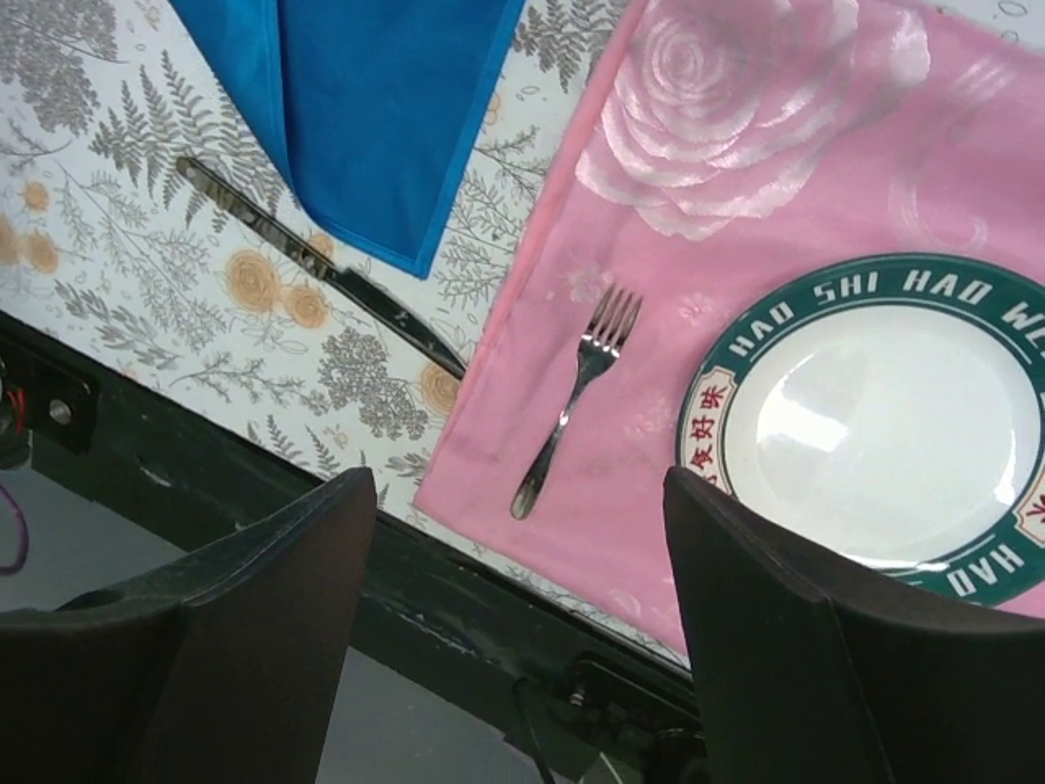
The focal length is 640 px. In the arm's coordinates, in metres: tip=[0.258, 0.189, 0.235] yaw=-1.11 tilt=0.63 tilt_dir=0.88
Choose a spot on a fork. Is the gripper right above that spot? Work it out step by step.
Fork: pixel (614, 317)
Going straight down, the gripper lands at: (636, 319)
Offset right in the image ≈ -0.011 m
Offset up in the image ≈ 0.000 m
Image right, in the arm's axes = (cos(yaw), sin(yaw)) = (cos(-1.11), sin(-1.11)) = (0.445, -0.896)
Image up, in the arm's axes = (-sin(yaw), cos(yaw)) = (0.896, 0.445)
Move = offset right × image right + offset up × image up = -0.011 × (0.445, -0.896) + 0.000 × (0.896, 0.445) = (-0.005, 0.010) m
Target = tip + move = (0.258, 0.189) + (-0.005, 0.010) = (0.253, 0.199) m
Distance to move = √((-0.005)² + 0.010²) = 0.011 m
Lined up (within 0.02 m)? 0.011 < 0.02, so yes
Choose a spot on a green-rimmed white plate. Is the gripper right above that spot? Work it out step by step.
Green-rimmed white plate: pixel (869, 407)
Going straight down, the gripper lands at: (636, 319)
Offset right in the image ≈ 0.121 m
Offset up in the image ≈ -0.040 m
Image right, in the arm's axes = (cos(yaw), sin(yaw)) = (cos(-1.11), sin(-1.11)) = (0.445, -0.896)
Image up, in the arm's axes = (-sin(yaw), cos(yaw)) = (0.896, 0.445)
Move = offset right × image right + offset up × image up = 0.121 × (0.445, -0.896) + (-0.040) × (0.896, 0.445) = (0.018, -0.126) m
Target = tip + move = (0.258, 0.189) + (0.018, -0.126) = (0.276, 0.063) m
Distance to move = √(0.018² + (-0.126)²) = 0.127 m
Lined up (within 0.02 m)? 0.127 ≥ 0.02, so no
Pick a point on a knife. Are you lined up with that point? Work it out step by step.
Knife: pixel (394, 314)
Going straight down, the gripper lands at: (636, 319)
Offset right in the image ≈ -0.145 m
Offset up in the image ≈ -0.005 m
Image right, in the arm's axes = (cos(yaw), sin(yaw)) = (cos(-1.11), sin(-1.11)) = (0.445, -0.896)
Image up, in the arm's axes = (-sin(yaw), cos(yaw)) = (0.896, 0.445)
Move = offset right × image right + offset up × image up = -0.145 × (0.445, -0.896) + (-0.005) × (0.896, 0.445) = (-0.069, 0.128) m
Target = tip + move = (0.258, 0.189) + (-0.069, 0.128) = (0.189, 0.317) m
Distance to move = √((-0.069)² + 0.128²) = 0.145 m
Lined up (within 0.02 m)? 0.145 ≥ 0.02, so no
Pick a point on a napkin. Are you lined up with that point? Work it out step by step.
Napkin: pixel (756, 142)
Going straight down, the gripper lands at: (636, 319)
Offset right in the image ≈ 0.053 m
Offset up in the image ≈ 0.087 m
Image right, in the arm's axes = (cos(yaw), sin(yaw)) = (cos(-1.11), sin(-1.11)) = (0.445, -0.896)
Image up, in the arm's axes = (-sin(yaw), cos(yaw)) = (0.896, 0.445)
Move = offset right × image right + offset up × image up = 0.053 × (0.445, -0.896) + 0.087 × (0.896, 0.445) = (0.102, -0.009) m
Target = tip + move = (0.258, 0.189) + (0.102, -0.009) = (0.360, 0.180) m
Distance to move = √(0.102² + (-0.009)²) = 0.102 m
Lined up (within 0.02 m)? 0.102 ≥ 0.02, so no
